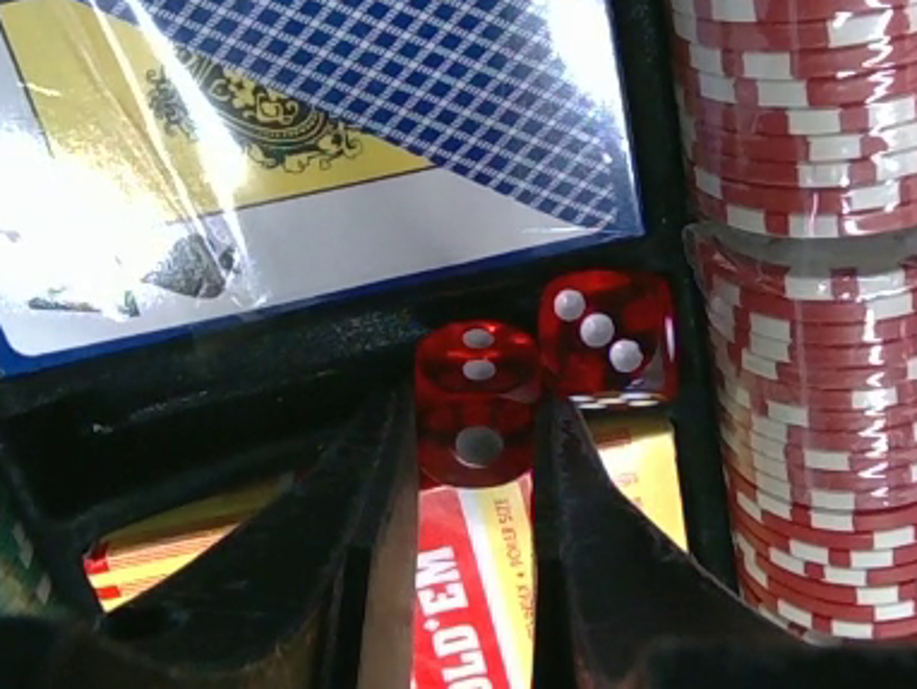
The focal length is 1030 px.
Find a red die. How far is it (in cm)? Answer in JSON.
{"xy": [603, 310], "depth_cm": 14.2}
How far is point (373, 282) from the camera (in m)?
0.139
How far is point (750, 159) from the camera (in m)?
0.124
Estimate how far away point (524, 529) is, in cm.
15.9
